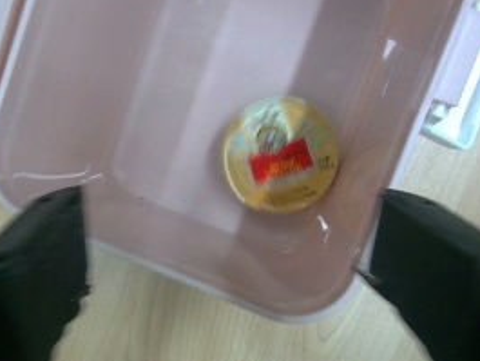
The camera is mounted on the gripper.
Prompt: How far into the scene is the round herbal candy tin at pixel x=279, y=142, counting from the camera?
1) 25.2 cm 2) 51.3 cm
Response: 1)

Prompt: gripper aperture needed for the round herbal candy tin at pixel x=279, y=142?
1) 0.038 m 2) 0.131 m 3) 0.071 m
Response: 3)

